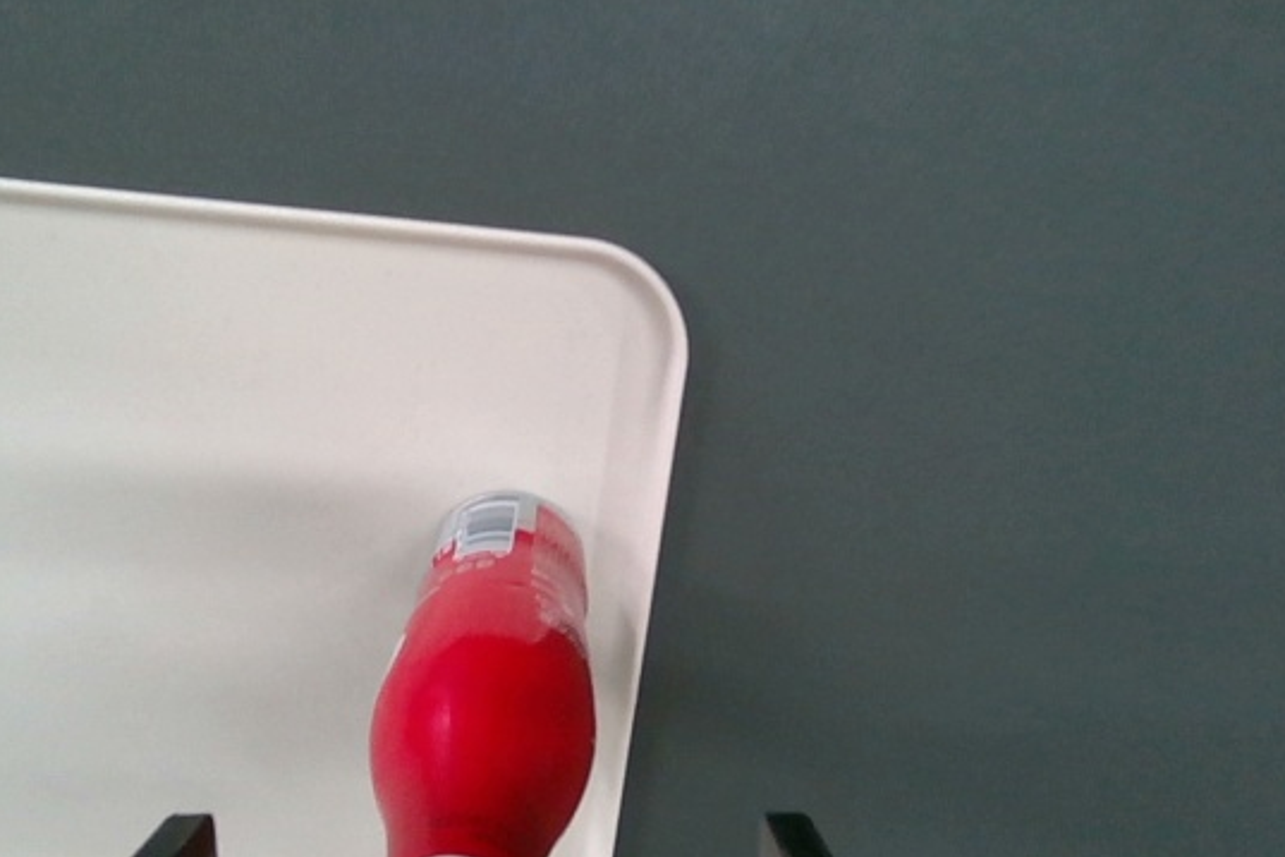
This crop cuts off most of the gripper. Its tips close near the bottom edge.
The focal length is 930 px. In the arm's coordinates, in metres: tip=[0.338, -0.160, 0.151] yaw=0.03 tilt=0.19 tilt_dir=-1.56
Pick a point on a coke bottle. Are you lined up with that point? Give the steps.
Coke bottle: pixel (486, 704)
Going straight down, the gripper lands at: (479, 830)
Error right in the picture ~ 0.000 m
Error up in the picture ~ 0.009 m
Picture right, in the arm's axes = (cos(yaw), sin(yaw)) = (cos(0.03), sin(0.03)) = (1.000, 0.030)
Picture up, in the arm's axes = (-sin(yaw), cos(yaw)) = (-0.030, 1.000)
Move = error right * picture right + error up * picture up = 0.000 * (1.000, 0.030) + 0.009 * (-0.030, 1.000) = (0.000, 0.009) m
Goal = tip + move = (0.338, -0.160) + (0.000, 0.009) = (0.338, -0.151) m
Distance to move = sqrt(0.000**2 + 0.009**2) = 0.009 m
Lined up (within 0.02 m)? 0.009 < 0.02, so yes
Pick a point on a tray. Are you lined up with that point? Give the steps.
Tray: pixel (113, 458)
Going straight down, the gripper lands at: (479, 830)
Error right in the picture ~ -0.126 m
Error up in the picture ~ 0.028 m
Picture right, in the arm's axes = (cos(yaw), sin(yaw)) = (cos(0.03), sin(0.03)) = (1.000, 0.030)
Picture up, in the arm's axes = (-sin(yaw), cos(yaw)) = (-0.030, 1.000)
Move = error right * picture right + error up * picture up = -0.126 * (1.000, 0.030) + 0.028 * (-0.030, 1.000) = (-0.127, 0.024) m
Goal = tip + move = (0.338, -0.160) + (-0.127, 0.024) = (0.211, -0.136) m
Distance to move = sqrt((-0.127)**2 + 0.024**2) = 0.129 m
Lined up (within 0.02 m)? 0.129 >= 0.02, so no
